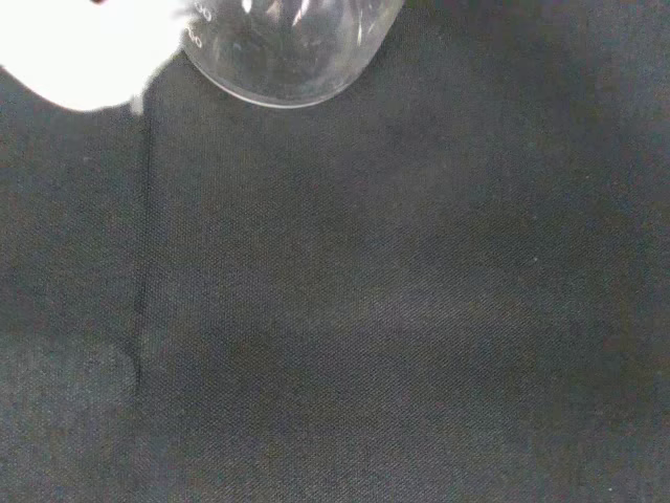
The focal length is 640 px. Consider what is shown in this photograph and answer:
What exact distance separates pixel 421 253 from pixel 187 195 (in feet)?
0.23

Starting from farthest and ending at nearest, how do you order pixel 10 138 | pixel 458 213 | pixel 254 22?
1. pixel 458 213
2. pixel 10 138
3. pixel 254 22

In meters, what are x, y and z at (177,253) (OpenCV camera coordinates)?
(-0.045, 0.000, 0.178)

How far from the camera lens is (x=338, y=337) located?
18.3cm

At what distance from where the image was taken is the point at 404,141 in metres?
0.20

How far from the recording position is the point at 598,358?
20.0cm

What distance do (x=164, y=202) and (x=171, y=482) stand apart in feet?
0.24

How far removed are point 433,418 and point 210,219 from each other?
86mm

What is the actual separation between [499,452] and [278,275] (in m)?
0.08

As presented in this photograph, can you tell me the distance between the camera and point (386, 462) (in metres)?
0.18

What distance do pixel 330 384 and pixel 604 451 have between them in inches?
3.41

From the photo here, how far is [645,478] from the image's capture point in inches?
7.70

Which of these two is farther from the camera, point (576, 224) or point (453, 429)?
point (576, 224)

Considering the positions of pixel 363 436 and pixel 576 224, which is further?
pixel 576 224

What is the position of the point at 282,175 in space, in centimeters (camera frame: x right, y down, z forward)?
(-1.7, -2.3, 19.0)

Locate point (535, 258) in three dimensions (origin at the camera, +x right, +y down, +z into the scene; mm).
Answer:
(62, 2, 203)

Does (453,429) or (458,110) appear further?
(458,110)

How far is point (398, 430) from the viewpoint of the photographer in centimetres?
18.2

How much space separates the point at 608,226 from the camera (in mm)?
211

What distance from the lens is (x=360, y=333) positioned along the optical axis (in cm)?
18.5

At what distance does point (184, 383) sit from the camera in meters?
0.17

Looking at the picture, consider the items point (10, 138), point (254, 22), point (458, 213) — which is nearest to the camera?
point (254, 22)

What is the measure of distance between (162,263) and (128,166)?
1.16 inches
